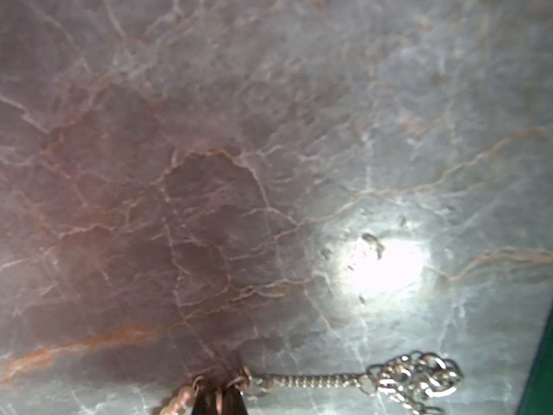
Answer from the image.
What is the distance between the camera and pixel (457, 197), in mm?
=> 79 millimetres
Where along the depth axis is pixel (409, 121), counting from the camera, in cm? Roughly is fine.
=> 7 centimetres
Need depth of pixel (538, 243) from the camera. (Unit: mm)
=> 85 millimetres
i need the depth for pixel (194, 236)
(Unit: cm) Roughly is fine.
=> 8 centimetres
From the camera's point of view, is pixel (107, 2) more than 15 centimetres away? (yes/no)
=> No
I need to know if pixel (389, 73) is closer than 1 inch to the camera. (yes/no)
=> No
